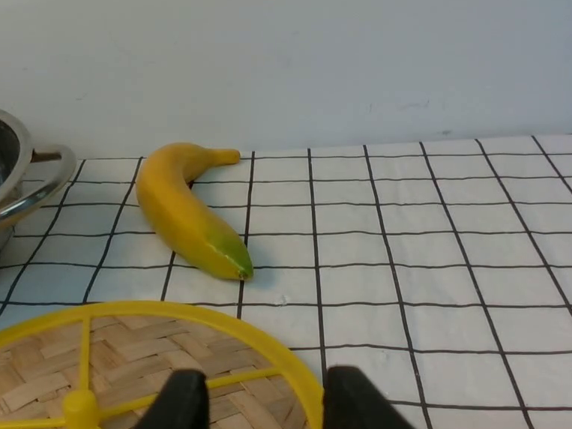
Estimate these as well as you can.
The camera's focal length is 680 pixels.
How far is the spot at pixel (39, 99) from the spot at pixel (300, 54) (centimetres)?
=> Somewhere around 21.9 cm.
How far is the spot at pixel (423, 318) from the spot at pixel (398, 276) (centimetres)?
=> Somewhere around 4.2 cm.
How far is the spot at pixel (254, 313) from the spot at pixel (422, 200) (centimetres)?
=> Somewhere around 17.4 cm.
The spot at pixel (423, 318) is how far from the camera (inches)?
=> That's 15.3 in.
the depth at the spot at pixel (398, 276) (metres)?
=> Depth: 0.424 m.
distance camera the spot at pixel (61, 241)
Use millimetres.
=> It's about 466 mm away.
